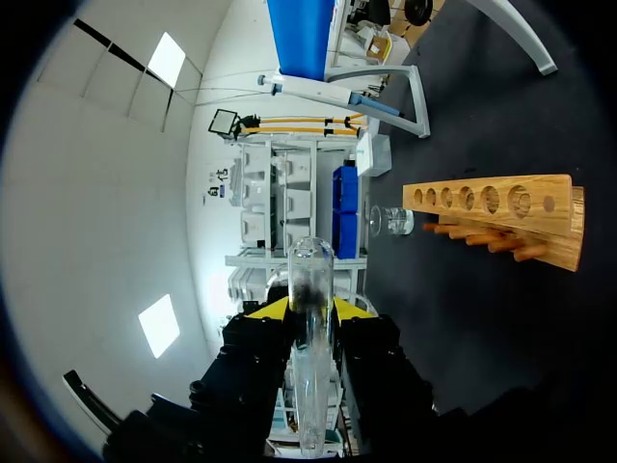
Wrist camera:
Identify the one closer to the camera: the spot at pixel (208,228) or the spot at pixel (372,260).
Answer: the spot at pixel (372,260)
Guess how far the spot at pixel (269,226) is from the lens. Roughly is fine.
Answer: 1.8 m
I want to know how far the spot at pixel (174,317) is from the spot at pixel (372,260). Roughly is fine.
Answer: 2.5 m
The spot at pixel (174,317) — depth? Roughly is fine.
Answer: 1.9 m
Depth to the spot at pixel (269,56), please. Roughly is fine.
Answer: 2.1 m
How long would a straight line from the spot at pixel (321,206) to the spot at pixel (269,56) be? Roughly is fine.
Answer: 2.3 m
How much is the distance from the spot at pixel (208,228) to the spot at pixel (269,226)? Roughly is fine.
Answer: 1.1 m
